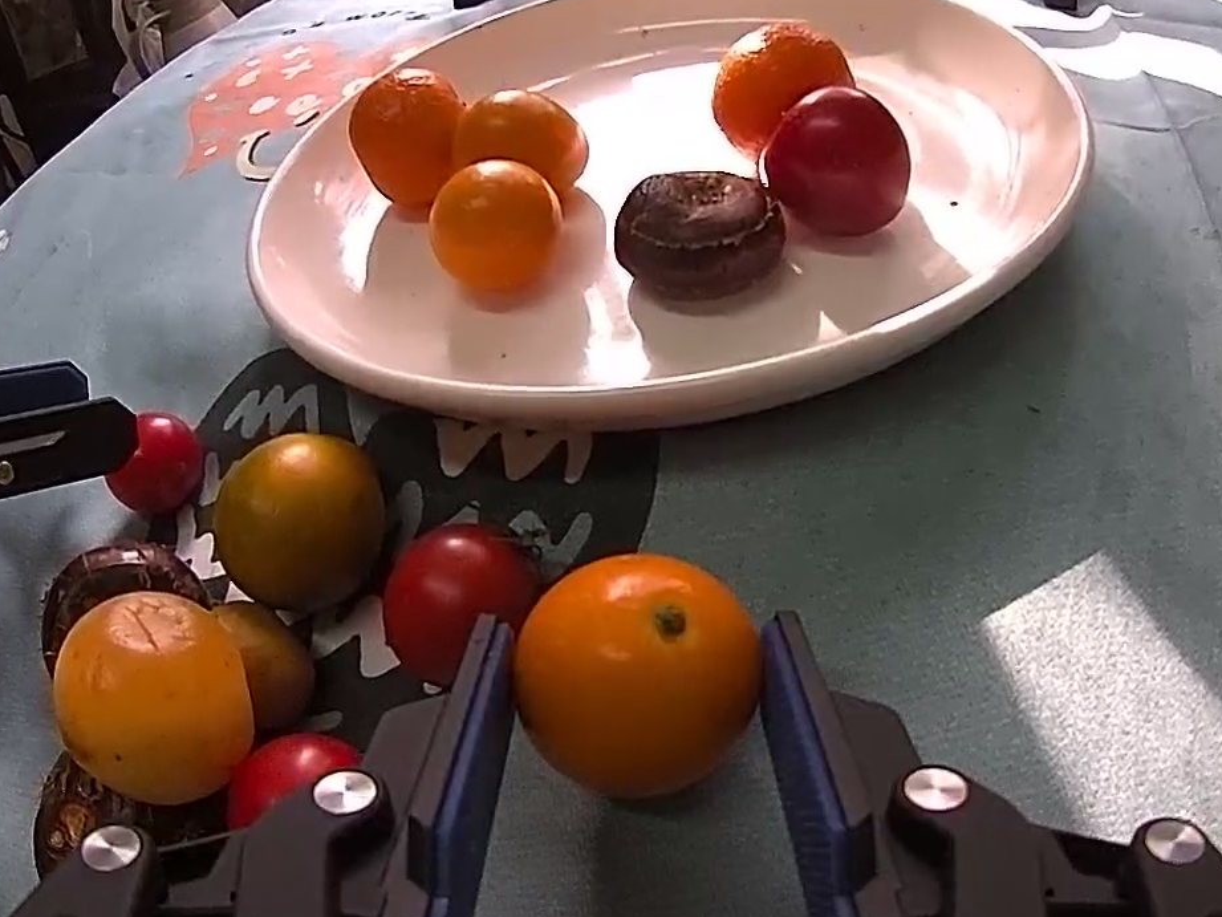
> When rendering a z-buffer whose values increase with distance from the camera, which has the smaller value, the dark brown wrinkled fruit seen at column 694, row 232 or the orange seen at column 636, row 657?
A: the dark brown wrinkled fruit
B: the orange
B
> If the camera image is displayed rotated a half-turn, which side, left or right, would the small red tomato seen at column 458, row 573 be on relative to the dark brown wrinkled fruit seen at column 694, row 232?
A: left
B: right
B
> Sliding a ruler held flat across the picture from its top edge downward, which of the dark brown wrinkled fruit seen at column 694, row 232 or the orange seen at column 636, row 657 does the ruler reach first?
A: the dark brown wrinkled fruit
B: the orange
A
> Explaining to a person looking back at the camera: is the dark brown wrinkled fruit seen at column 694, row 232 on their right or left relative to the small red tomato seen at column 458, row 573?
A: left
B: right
A
